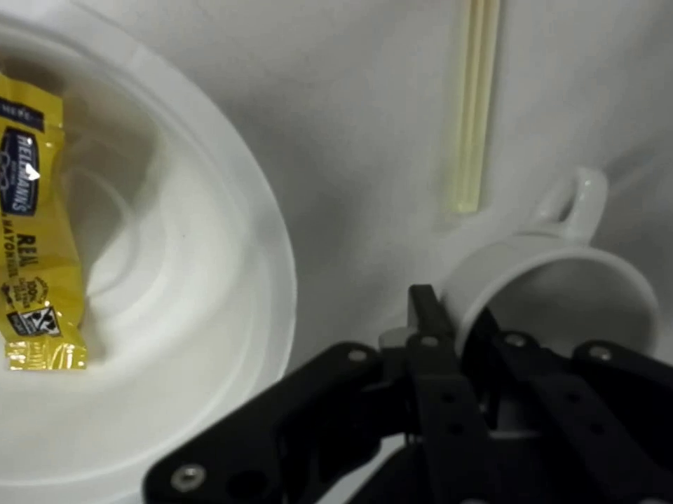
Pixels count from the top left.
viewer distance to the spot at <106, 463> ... 164 mm.
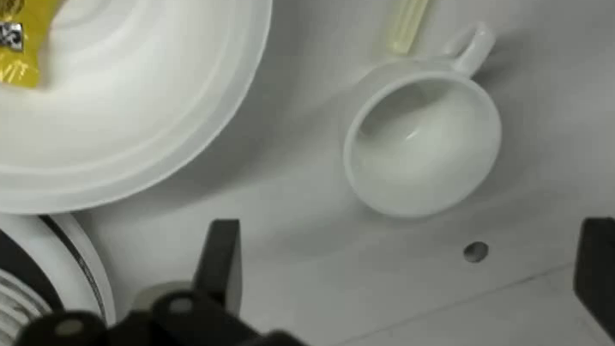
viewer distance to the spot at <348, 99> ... 256 mm.
